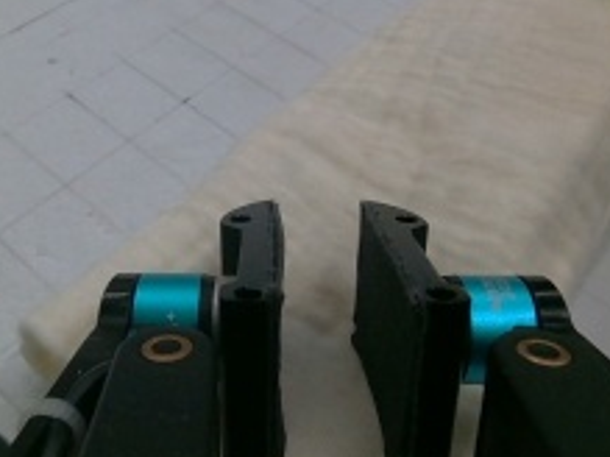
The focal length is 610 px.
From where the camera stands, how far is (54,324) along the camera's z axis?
0.096m

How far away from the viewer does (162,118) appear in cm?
15.4

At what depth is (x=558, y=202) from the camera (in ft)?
0.470

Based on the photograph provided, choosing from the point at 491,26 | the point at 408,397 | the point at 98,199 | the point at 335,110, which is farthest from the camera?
the point at 491,26

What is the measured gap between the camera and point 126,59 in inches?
6.50

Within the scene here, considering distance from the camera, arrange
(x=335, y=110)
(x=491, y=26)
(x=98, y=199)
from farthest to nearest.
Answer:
(x=491, y=26) → (x=335, y=110) → (x=98, y=199)

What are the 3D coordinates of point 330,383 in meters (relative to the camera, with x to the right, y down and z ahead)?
(0.004, 0.025, 0.098)

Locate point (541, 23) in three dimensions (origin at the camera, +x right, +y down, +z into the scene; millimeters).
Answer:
(73, -64, 192)

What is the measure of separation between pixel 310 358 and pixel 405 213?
29 mm

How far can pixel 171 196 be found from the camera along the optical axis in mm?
138

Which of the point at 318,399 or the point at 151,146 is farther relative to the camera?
the point at 151,146

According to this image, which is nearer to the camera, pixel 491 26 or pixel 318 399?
pixel 318 399

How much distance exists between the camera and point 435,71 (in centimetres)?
17.4

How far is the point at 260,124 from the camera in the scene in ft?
0.507

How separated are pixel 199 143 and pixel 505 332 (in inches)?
3.81

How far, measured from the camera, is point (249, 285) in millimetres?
79

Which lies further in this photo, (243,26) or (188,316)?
(243,26)

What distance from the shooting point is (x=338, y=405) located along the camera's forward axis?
95 mm

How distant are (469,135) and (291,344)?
0.270ft

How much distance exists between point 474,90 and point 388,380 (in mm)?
109

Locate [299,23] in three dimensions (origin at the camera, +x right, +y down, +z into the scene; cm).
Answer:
(-0.2, -6.3, 18.5)

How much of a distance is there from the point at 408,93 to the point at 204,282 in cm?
10.4

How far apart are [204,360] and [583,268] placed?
98 mm
